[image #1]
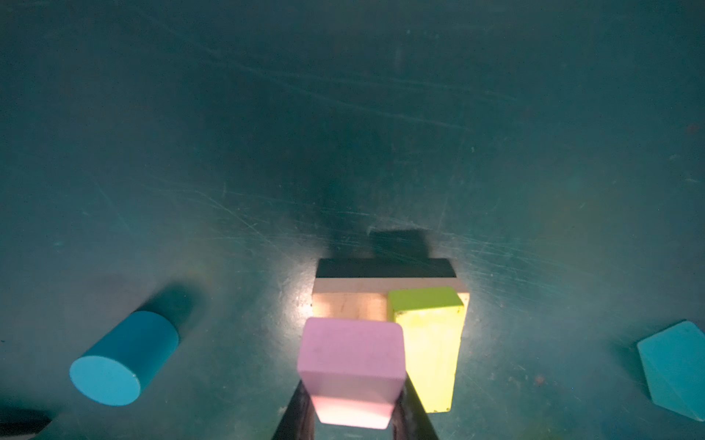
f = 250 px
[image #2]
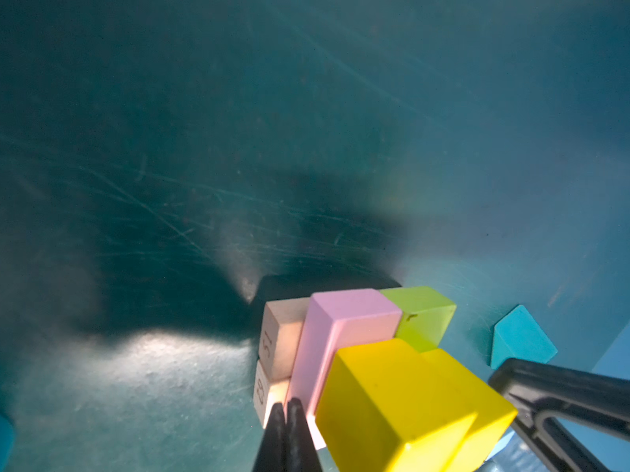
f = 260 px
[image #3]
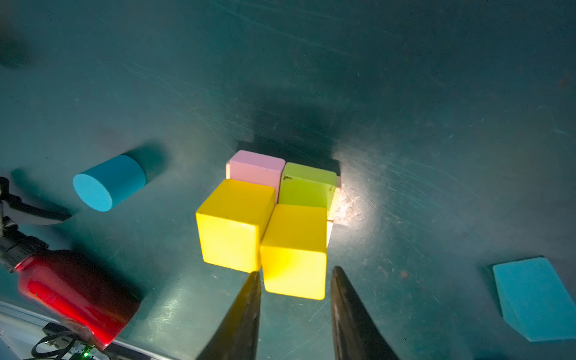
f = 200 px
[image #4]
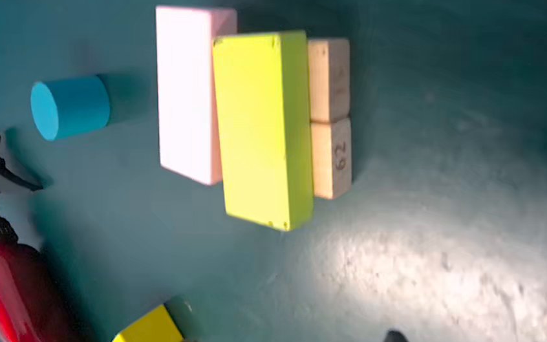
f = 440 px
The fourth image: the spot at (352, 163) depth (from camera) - 16 cm
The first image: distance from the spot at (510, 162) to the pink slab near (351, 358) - 10 cm
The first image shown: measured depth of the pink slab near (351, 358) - 7 cm
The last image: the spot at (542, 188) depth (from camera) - 12 cm
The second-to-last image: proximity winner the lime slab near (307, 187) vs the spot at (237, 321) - the spot at (237, 321)
